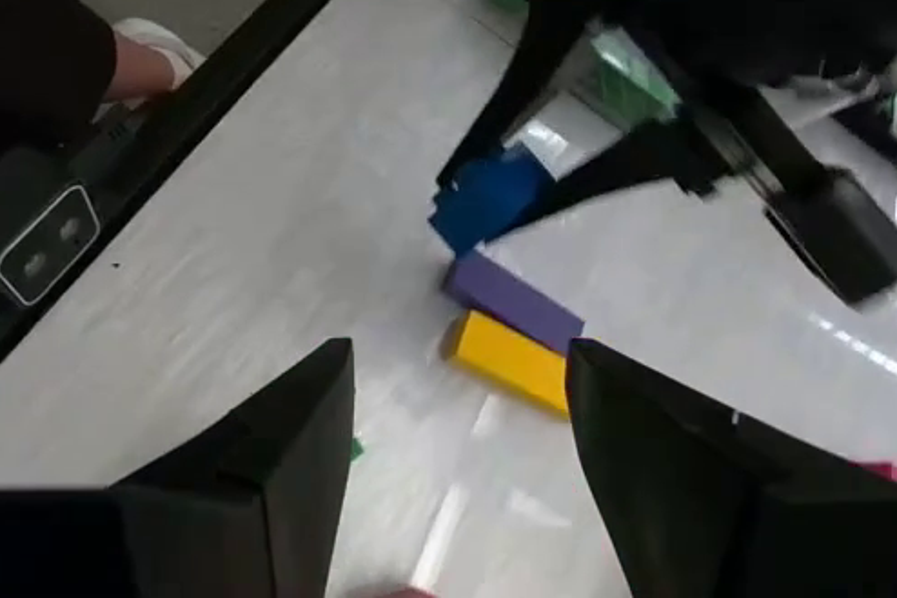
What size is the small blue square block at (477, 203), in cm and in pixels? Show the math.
Real size: about 4.2 cm
Edges: (441, 236), (532, 155)
Size in the image = sqrt((532 - 441)^2 + (236 - 155)^2) = 122 px
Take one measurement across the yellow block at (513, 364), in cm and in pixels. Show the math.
Real size: about 2.7 cm
Edges: (503, 385), (527, 338)
Size in the image = sqrt((527 - 503)^2 + (385 - 338)^2) = 53 px
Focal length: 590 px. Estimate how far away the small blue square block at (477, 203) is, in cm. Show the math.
Depth = focal length * real size / size in the image = 590 * 4.2 / 122 = 20.3 cm
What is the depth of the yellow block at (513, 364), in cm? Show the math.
Depth = focal length * real size / size in the image = 590 * 2.7 / 53 = 30.1 cm
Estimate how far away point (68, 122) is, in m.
0.507
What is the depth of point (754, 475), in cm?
6.1
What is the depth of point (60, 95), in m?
0.498
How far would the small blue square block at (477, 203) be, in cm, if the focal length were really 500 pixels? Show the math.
Depth = focal length * real size / size in the image = 500 * 4.2 / 122 = 17.2 cm
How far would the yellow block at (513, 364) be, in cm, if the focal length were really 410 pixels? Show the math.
Depth = focal length * real size / size in the image = 410 * 2.7 / 53 = 20.9 cm
